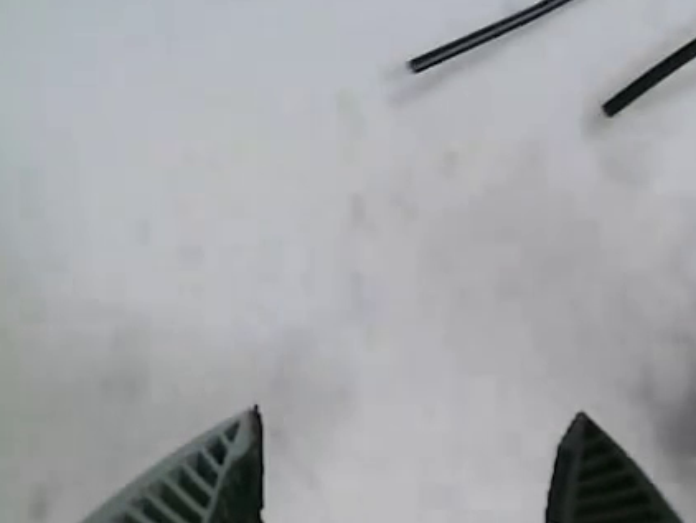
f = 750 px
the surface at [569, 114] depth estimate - 18.5cm.
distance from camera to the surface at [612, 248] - 17.9cm.
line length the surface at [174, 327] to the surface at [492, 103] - 9.6cm.
